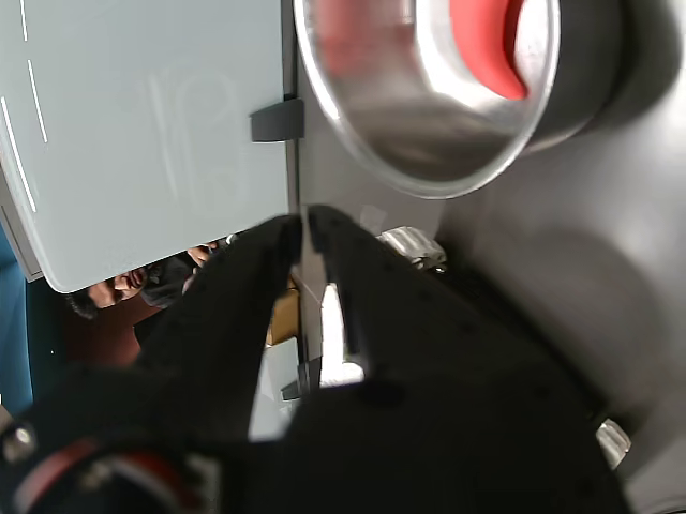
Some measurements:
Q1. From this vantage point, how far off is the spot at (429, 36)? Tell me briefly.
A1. The camera is 30.5 cm from the spot at (429, 36).

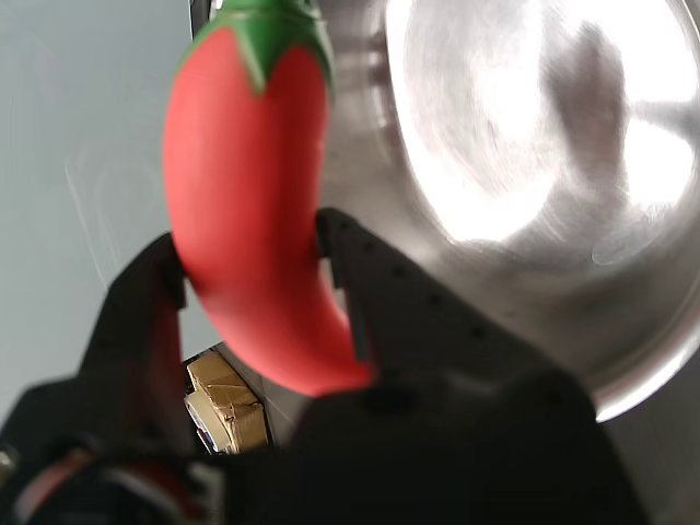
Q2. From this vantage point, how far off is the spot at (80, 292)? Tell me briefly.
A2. The camera is 39.0 cm from the spot at (80, 292).

